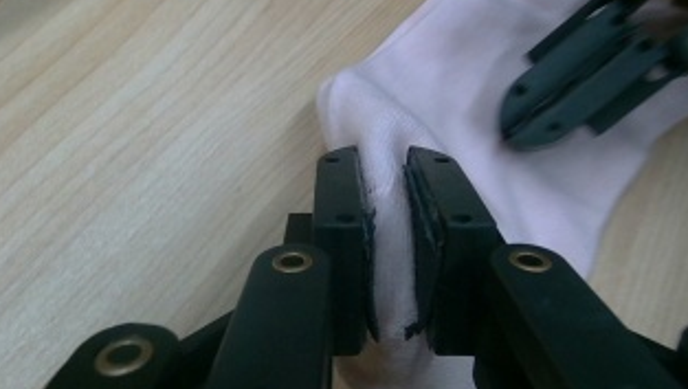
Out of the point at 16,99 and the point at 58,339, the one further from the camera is the point at 16,99.
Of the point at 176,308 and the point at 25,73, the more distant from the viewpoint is the point at 25,73.
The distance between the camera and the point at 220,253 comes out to 11.6 cm.
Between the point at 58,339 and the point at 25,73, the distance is 7.4 cm.
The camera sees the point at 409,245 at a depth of 9.7 cm.
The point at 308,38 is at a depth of 15.1 cm.
